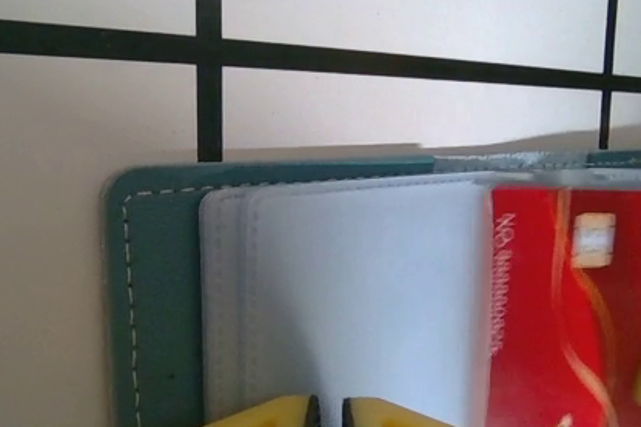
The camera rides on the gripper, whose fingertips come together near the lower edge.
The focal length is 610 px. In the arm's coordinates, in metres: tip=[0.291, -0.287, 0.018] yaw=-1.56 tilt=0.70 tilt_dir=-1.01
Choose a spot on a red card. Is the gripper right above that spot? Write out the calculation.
Red card: pixel (586, 321)
Spot straight below the gripper: (315, 415)
Offset right in the image ≈ 0.061 m
Offset up in the image ≈ 0.006 m
Image right, in the arm's axes = (cos(yaw), sin(yaw)) = (cos(-1.56), sin(-1.56)) = (0.011, -1.000)
Image up, in the arm's axes = (-sin(yaw), cos(yaw)) = (1.000, 0.011)
Move = offset right · image right + offset up · image up = 0.061 · (0.011, -1.000) + 0.006 · (1.000, 0.011) = (0.007, -0.061) m
Goal = tip + move = (0.291, -0.287) + (0.007, -0.061) = (0.298, -0.348) m
Length of the move = √(0.007² + (-0.061)²) = 0.061 m
Lined up (within 0.02 m)? 0.061 ≥ 0.02, so no
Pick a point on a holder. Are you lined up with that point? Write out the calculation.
Holder: pixel (150, 292)
Spot straight below the gripper: (315, 415)
Offset right in the image ≈ -0.025 m
Offset up in the image ≈ 0.024 m
Image right, in the arm's axes = (cos(yaw), sin(yaw)) = (cos(-1.56), sin(-1.56)) = (0.011, -1.000)
Image up, in the arm's axes = (-sin(yaw), cos(yaw)) = (1.000, 0.011)
Move = offset right · image right + offset up · image up = -0.025 · (0.011, -1.000) + 0.024 · (1.000, 0.011) = (0.024, 0.025) m
Goal = tip + move = (0.291, -0.287) + (0.024, 0.025) = (0.315, -0.262) m
Length of the move = √(0.024² + 0.025²) = 0.035 m
Lined up (within 0.02 m)? 0.035 ≥ 0.02, so no
